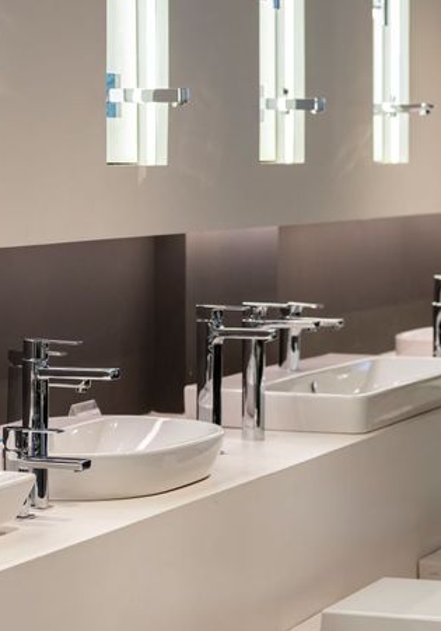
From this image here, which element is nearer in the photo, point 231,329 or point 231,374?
point 231,329

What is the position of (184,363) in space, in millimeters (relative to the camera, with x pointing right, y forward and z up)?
(-71, 3474, -92)

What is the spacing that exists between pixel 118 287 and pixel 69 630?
3.74 ft

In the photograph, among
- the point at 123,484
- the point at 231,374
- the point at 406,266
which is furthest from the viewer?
the point at 406,266

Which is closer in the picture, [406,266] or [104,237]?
[104,237]

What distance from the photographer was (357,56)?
399cm

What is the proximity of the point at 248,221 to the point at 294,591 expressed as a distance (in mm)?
847

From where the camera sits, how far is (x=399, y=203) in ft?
14.0

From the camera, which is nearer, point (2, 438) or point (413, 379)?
point (2, 438)

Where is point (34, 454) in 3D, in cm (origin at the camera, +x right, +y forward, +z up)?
(-27, 256, -20)

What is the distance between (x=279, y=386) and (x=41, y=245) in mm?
595

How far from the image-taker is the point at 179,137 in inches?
128

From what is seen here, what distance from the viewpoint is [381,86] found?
13.9 feet

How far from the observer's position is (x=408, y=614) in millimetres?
2820

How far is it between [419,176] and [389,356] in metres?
0.70

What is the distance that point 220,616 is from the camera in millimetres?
2714

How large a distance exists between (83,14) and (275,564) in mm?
952

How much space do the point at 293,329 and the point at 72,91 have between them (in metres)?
0.73

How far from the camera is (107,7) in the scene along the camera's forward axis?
3.03 meters

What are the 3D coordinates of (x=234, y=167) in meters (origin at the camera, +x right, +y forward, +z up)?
(0.03, 3.46, 0.29)

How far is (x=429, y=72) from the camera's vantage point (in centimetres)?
442

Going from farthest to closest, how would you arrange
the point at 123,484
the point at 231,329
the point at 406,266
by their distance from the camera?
the point at 406,266 → the point at 231,329 → the point at 123,484

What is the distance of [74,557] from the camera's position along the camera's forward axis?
2331mm
